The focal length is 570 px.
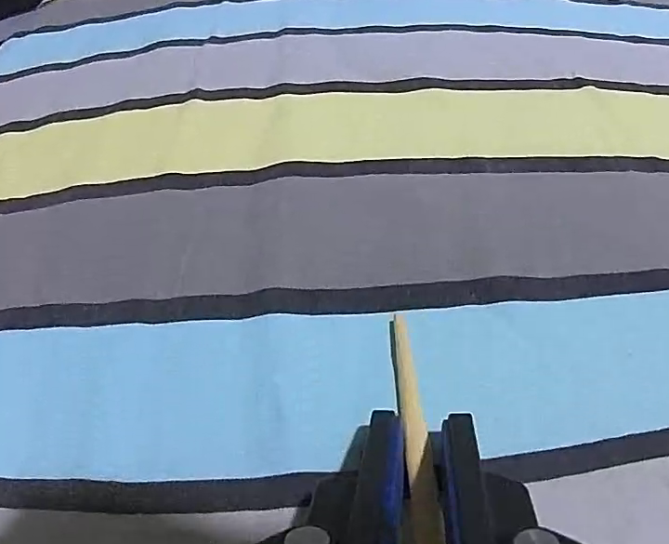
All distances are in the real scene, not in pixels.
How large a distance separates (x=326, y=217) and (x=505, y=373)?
71 millimetres

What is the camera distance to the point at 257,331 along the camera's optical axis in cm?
14.7

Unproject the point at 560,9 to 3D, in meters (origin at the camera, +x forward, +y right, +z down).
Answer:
(0.268, 0.118, -0.144)

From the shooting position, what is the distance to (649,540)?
10.3cm

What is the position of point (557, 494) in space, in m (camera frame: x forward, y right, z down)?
(0.114, 0.048, 0.050)

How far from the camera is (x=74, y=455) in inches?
4.96

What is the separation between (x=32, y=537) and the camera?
0.112 metres

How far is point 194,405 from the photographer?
13.4 centimetres

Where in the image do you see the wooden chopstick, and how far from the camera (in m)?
[423,471], 0.114 m

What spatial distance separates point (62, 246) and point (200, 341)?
2.52 inches

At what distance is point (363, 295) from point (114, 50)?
0.636 ft

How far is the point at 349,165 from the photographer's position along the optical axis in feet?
0.612

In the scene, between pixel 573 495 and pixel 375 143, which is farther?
pixel 375 143

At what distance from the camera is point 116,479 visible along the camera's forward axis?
122 millimetres

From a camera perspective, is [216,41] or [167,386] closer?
[167,386]

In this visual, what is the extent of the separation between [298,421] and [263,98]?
0.135m

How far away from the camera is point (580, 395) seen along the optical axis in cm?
12.9

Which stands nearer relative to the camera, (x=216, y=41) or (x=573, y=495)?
(x=573, y=495)
